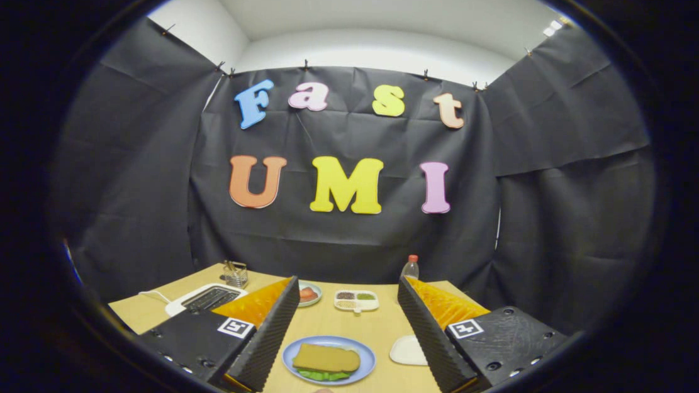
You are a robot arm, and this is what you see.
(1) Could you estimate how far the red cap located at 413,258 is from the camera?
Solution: 25.0 in
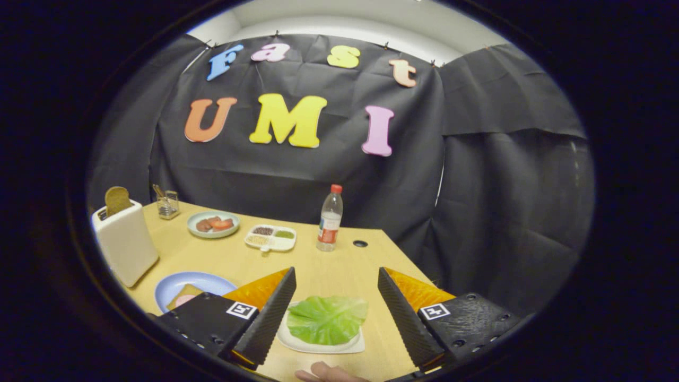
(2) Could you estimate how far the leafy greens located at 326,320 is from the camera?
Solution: 8.1 in
